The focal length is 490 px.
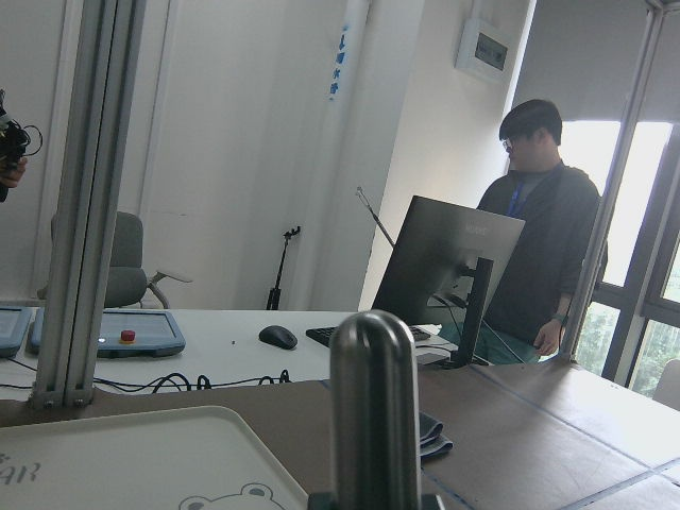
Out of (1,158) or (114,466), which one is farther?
(1,158)

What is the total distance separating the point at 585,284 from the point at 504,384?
456 mm

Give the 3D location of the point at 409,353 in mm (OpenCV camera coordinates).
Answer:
(16, 22, 113)

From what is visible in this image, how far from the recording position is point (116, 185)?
585 millimetres

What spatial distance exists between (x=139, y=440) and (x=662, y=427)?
982mm

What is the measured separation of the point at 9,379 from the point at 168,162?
1872 millimetres

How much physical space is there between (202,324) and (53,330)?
75.4 centimetres

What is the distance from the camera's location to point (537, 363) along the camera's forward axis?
127.3 cm

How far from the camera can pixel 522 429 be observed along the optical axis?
2.753 ft

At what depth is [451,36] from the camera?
2564 mm

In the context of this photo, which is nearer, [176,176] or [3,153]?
[3,153]

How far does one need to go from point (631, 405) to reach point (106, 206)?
1.122 m

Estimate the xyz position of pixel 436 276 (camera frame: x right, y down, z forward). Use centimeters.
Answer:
(24.0, 4.7, 124.0)

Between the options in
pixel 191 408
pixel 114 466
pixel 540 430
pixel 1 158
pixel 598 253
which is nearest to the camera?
pixel 114 466

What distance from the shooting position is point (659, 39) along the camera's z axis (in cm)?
121.6

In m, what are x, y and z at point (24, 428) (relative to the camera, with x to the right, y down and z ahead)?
(-0.349, 0.189, 0.544)

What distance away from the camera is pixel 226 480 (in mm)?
541

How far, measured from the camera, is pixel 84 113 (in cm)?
55.3

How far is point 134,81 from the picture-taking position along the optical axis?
0.571 meters

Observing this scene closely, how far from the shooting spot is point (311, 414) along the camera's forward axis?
73.3cm

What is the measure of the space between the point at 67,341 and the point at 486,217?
3.328 ft

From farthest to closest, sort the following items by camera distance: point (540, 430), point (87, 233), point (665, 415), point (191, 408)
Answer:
point (665, 415)
point (540, 430)
point (191, 408)
point (87, 233)

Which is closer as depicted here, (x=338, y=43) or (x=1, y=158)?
(x=1, y=158)
